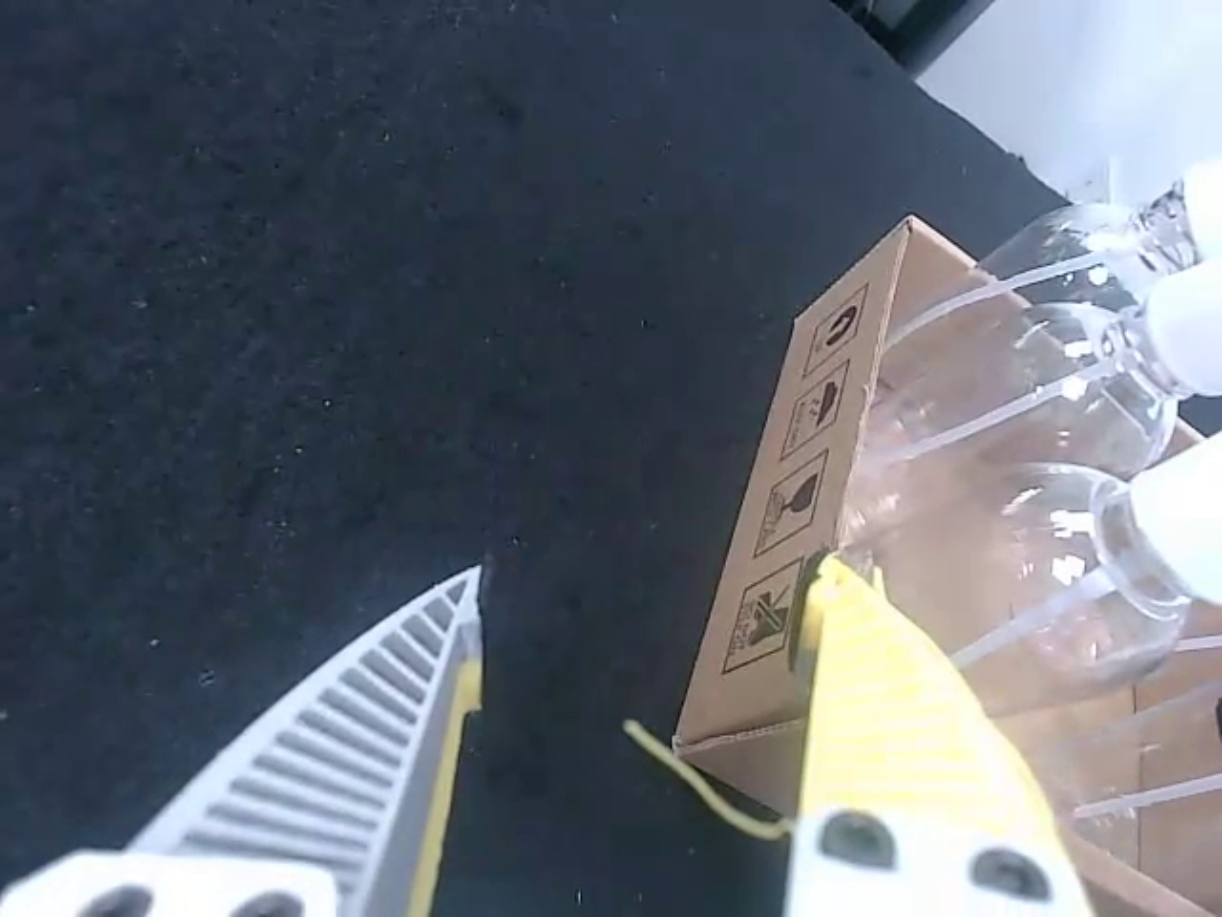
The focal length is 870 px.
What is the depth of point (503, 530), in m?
0.203
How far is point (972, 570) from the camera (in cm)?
16.4
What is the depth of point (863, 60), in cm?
37.9
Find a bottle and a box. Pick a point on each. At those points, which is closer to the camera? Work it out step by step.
Bottle: pixel (1054, 577), depth ≈ 15.0 cm
Box: pixel (745, 707), depth ≈ 17.8 cm
Comparison: 15.0 < 17.8
Closer: bottle
